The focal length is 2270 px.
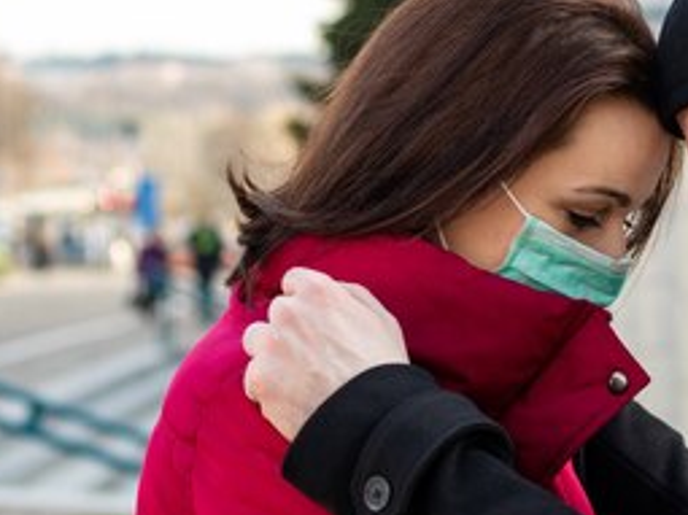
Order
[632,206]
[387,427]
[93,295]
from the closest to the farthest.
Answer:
1. [387,427]
2. [632,206]
3. [93,295]

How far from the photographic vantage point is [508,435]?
6.44 ft

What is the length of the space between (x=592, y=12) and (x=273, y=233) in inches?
14.4

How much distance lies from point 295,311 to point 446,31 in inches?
12.4

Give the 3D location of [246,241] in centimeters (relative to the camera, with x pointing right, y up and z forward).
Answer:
(-9, 2, 223)

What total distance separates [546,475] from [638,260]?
1.11 ft

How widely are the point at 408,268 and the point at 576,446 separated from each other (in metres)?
0.22

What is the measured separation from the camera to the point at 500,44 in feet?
6.76

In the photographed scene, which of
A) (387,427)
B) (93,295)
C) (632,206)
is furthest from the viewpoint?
(93,295)

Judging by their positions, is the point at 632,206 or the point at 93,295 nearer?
the point at 632,206

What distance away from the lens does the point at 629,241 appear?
228 cm

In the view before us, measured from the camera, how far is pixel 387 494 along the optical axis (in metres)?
1.81

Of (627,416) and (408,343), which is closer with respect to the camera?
(408,343)

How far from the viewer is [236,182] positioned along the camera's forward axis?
2.35m

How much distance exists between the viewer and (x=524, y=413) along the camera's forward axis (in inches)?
79.9

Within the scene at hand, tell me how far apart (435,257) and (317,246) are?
0.13 metres

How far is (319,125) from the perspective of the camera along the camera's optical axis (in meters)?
2.22

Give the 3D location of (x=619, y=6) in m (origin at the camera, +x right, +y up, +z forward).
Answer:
(0.26, 0.24, 2.13)

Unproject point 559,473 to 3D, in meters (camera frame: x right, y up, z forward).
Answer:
(0.20, -0.21, 2.15)

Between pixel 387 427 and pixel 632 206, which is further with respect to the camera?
pixel 632 206

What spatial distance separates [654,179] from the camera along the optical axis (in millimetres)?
2195

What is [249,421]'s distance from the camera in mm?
1983

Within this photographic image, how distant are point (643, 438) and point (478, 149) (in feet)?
1.73
